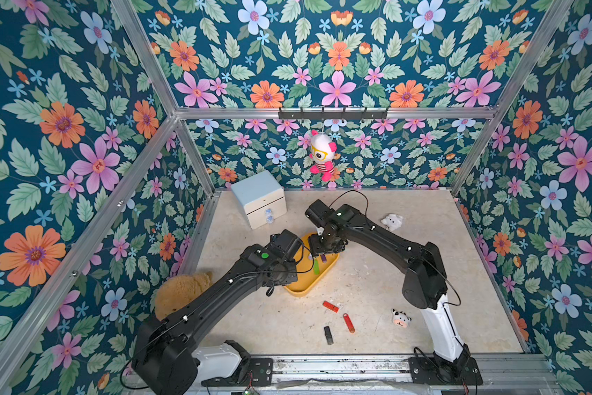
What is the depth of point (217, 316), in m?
0.469
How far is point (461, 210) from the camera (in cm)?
121.1
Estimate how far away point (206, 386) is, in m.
0.730
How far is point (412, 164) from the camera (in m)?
1.165
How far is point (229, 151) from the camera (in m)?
1.102
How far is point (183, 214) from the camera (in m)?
1.061
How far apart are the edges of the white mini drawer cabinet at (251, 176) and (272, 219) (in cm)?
20.0
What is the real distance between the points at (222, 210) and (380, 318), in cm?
80.3
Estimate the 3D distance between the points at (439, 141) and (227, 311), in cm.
101.0
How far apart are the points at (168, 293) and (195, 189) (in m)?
0.585
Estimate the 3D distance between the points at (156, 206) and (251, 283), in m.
0.593
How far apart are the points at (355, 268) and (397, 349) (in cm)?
29.5
